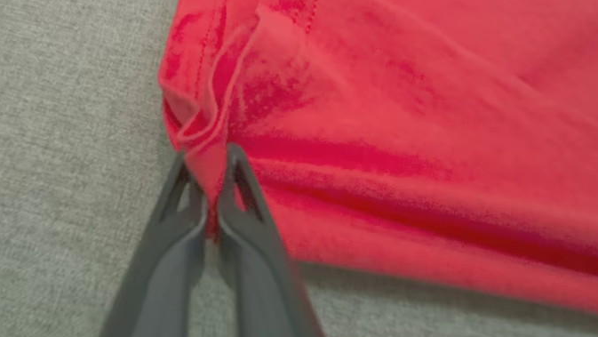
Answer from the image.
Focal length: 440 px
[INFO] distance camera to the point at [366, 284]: 13.3 cm
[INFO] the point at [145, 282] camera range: 6.5 cm
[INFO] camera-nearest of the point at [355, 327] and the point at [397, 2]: The point at [355, 327]
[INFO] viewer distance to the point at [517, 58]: 19.5 cm
